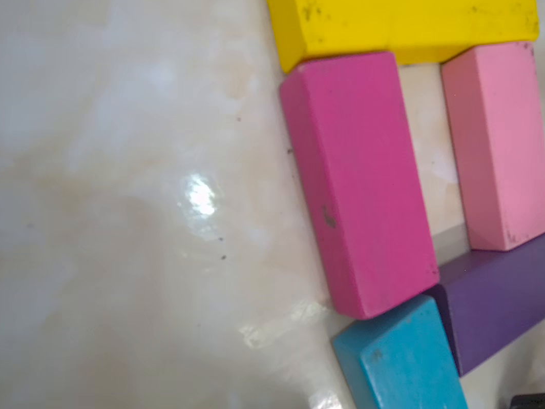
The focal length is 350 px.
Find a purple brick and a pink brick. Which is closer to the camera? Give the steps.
Purple brick: at (496, 292), depth ≈ 10.9 cm
Pink brick: at (339, 96), depth ≈ 8.1 cm
Comparison: 8.1 < 10.9
Closer: pink brick
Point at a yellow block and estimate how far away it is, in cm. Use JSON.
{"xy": [424, 4], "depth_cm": 9.1}
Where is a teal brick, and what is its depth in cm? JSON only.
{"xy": [394, 352], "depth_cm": 9.1}
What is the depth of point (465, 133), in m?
0.112
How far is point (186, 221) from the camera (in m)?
0.081
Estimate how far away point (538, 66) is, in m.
0.139
